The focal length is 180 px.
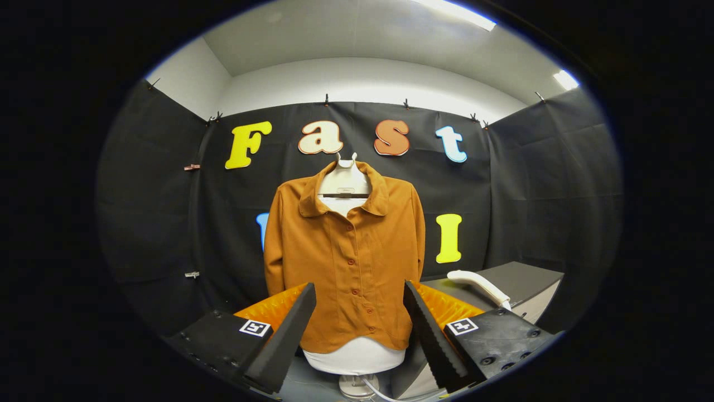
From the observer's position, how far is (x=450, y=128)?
1.030 meters

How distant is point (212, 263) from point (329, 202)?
0.933 m

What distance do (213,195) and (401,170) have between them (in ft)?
3.643

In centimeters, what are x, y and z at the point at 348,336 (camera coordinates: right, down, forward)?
(-3.4, 41.2, 39.2)

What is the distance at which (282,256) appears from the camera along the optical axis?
0.429 meters

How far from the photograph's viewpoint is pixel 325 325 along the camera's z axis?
1.312ft

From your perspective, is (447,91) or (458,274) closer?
(458,274)

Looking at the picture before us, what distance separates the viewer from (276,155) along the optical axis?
2.901 feet

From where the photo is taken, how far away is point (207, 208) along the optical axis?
789mm

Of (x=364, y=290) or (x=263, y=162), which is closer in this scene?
(x=364, y=290)

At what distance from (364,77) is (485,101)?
1.158 meters

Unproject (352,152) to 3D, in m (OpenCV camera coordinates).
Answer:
(-0.048, -0.349, 0.946)

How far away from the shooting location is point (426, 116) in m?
1.028

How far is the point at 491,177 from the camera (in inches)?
40.23

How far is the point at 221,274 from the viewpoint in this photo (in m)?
0.764

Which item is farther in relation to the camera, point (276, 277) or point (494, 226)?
point (494, 226)

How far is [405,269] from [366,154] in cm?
74.1
